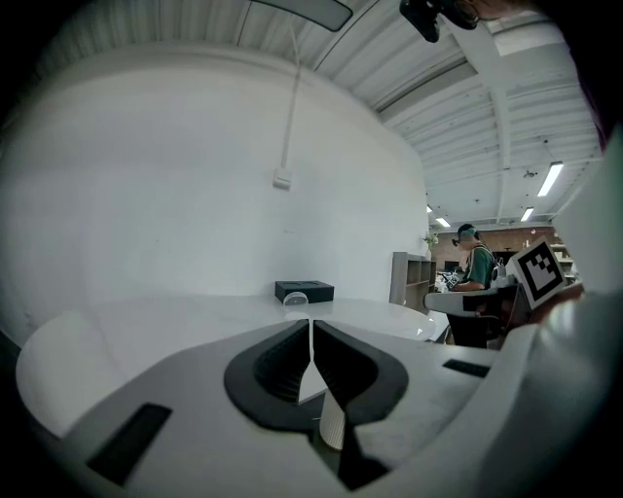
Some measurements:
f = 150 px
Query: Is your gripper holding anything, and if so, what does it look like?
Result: A small pale object with a ridged side seems to be between the jaws.
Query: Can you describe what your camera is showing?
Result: A wide fisheye view shows dark gripper jaws in front of a white table with a dark box on it, beside a white wall, with a person in a green top and shelves in the background.
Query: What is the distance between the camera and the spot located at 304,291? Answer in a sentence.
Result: The spot located at 304,291 appears at a camera distance of 0.59 m.
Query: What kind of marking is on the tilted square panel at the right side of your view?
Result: It has a blocky black-and-white pattern, like a fiducial marker.
